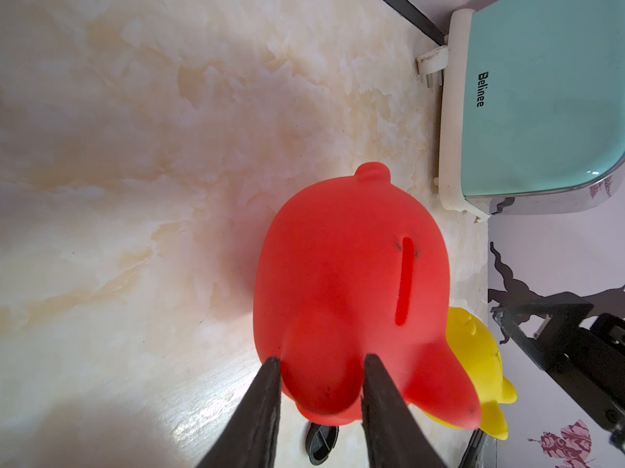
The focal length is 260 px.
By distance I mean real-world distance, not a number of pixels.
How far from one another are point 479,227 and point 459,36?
1.131ft

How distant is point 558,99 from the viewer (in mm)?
279

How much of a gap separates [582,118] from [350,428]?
38.4 cm

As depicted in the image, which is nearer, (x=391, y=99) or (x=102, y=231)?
(x=102, y=231)

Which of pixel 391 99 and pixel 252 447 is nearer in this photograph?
pixel 252 447

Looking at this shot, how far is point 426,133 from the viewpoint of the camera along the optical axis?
1.159 feet

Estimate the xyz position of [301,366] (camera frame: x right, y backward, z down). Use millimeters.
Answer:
(-4, -90, 41)

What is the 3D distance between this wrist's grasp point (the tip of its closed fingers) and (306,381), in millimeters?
10

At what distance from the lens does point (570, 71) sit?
0.895 feet

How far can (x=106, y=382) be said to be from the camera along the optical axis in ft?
0.42

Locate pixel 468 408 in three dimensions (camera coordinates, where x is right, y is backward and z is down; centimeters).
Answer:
(6.1, -10.3, 6.4)

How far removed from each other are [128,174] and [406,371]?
152 mm

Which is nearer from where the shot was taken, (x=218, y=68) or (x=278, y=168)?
(x=218, y=68)

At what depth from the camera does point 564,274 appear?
579mm

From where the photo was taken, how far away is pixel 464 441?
539mm

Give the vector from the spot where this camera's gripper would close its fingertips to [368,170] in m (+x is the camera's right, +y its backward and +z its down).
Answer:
(0.025, -0.031, -0.077)

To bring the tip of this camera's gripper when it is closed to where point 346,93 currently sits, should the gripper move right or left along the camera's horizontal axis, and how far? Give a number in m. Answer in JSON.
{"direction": "right", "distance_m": 0.029}

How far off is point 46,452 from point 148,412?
0.04m

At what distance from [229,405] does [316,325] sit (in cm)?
12.2

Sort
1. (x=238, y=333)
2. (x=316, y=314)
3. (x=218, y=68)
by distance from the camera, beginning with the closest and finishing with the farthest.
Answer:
(x=316, y=314)
(x=218, y=68)
(x=238, y=333)

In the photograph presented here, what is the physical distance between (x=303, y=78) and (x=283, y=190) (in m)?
0.08

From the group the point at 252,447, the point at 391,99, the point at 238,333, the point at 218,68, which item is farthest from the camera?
the point at 391,99

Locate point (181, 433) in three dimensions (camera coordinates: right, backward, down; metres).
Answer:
(-0.074, -0.155, 0.106)

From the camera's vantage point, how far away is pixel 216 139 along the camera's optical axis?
0.16 meters

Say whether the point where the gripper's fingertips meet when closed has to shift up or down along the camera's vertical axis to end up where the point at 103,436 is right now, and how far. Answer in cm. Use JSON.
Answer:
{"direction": "down", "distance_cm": 4.3}

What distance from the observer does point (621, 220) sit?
50.0 centimetres

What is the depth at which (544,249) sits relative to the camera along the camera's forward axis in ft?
1.96
